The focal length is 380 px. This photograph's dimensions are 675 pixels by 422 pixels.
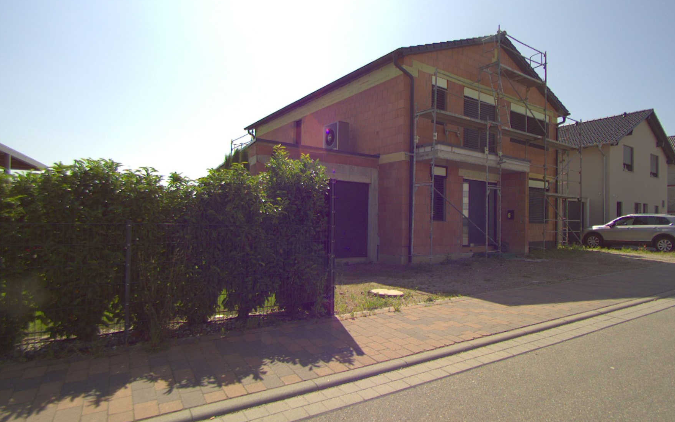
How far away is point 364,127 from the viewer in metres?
12.7

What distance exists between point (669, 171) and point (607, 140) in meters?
17.3

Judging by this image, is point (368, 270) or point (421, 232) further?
point (421, 232)

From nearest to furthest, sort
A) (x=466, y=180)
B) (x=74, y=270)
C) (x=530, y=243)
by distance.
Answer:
1. (x=74, y=270)
2. (x=466, y=180)
3. (x=530, y=243)

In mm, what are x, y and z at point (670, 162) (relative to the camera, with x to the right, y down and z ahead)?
(27206, -3833, 30608)

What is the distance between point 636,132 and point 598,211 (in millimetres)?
6531

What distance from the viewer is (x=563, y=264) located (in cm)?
1079

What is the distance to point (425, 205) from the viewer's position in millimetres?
11885

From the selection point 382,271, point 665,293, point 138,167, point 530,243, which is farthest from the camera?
point 530,243

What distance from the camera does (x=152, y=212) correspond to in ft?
14.4

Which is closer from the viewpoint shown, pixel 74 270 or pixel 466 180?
pixel 74 270

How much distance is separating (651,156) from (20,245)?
31.7m

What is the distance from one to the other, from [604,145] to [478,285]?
1745cm

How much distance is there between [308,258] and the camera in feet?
17.6

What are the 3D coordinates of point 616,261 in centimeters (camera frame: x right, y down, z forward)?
(872, 152, 1169)

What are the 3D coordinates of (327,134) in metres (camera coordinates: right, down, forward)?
(-0.35, -2.51, 12.92)

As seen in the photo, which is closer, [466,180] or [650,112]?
[466,180]

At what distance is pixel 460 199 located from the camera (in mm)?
12899

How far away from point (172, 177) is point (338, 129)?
8.49m

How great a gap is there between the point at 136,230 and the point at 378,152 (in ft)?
29.1

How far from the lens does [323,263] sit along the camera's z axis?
5.47 meters

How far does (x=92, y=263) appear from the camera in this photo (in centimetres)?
407

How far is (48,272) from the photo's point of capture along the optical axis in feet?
12.5
